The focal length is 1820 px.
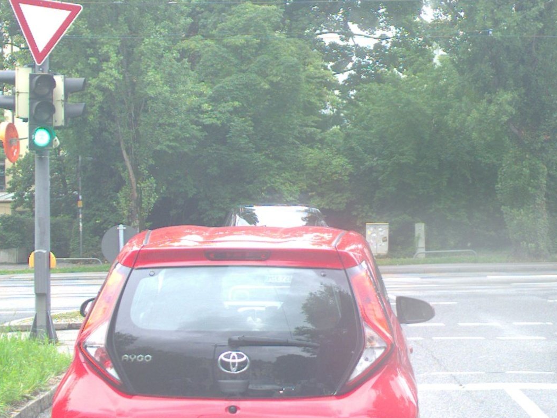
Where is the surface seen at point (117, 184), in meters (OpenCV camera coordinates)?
(-5.15, -0.79, 58.50)

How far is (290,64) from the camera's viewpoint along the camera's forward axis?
59.2 m

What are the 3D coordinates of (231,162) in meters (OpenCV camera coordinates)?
(-1.47, -1.45, 57.46)

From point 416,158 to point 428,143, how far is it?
78 cm

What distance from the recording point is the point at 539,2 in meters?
49.7

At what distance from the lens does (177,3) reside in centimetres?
5130

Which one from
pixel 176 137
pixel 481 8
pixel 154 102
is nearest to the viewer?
pixel 481 8

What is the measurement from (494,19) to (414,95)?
33.8 ft

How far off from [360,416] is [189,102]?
43869mm

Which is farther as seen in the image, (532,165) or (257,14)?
(257,14)

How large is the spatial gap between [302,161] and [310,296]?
5118cm

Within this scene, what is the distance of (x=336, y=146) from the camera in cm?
6052

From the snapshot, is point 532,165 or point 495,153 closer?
point 532,165

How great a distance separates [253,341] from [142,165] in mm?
49475

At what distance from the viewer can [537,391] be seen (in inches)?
606

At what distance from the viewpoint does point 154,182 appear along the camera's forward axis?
172 ft

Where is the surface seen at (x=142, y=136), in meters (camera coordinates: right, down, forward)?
(-3.85, -2.04, 51.80)

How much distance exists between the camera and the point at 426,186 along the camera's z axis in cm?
5832

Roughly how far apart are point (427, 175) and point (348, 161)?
9.96 ft

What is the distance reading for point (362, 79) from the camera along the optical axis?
73235 millimetres

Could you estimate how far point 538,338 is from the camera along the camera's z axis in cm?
2150

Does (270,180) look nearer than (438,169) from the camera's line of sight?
No

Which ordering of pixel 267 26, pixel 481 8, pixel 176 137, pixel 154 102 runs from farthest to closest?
pixel 267 26 → pixel 176 137 → pixel 154 102 → pixel 481 8
